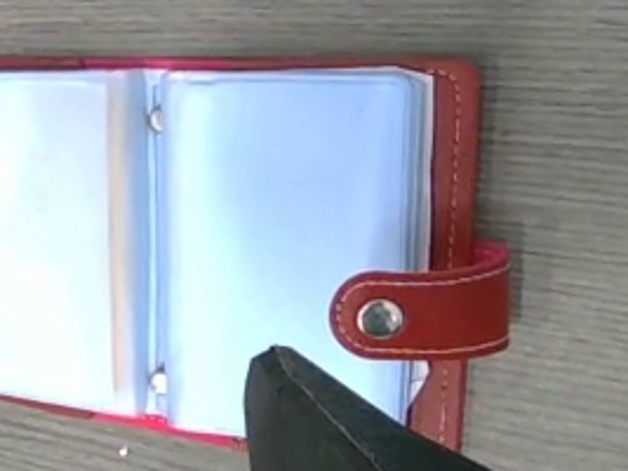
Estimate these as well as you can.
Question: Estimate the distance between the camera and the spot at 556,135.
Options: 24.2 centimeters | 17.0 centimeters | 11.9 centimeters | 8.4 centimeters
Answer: 24.2 centimeters

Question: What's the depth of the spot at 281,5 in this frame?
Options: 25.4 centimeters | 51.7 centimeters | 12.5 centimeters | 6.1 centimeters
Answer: 25.4 centimeters

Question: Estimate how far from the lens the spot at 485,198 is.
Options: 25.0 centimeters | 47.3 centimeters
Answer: 25.0 centimeters

